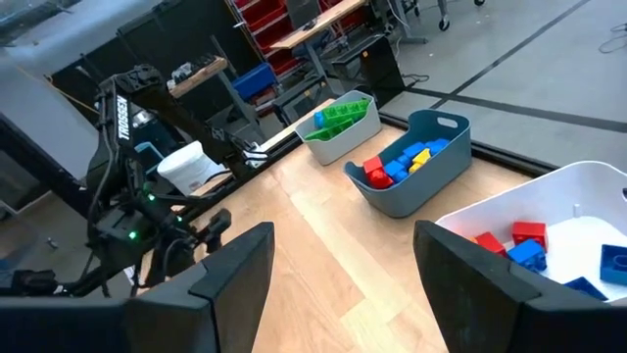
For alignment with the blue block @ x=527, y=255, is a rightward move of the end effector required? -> yes
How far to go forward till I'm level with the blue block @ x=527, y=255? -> 19.6 cm
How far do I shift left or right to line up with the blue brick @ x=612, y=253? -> 28.9 cm to the right
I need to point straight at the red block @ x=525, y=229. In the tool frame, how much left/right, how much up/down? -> 23.6 cm to the right, 13.0 cm down
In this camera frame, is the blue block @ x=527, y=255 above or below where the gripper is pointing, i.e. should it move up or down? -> down
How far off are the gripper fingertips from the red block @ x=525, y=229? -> 35.4 cm
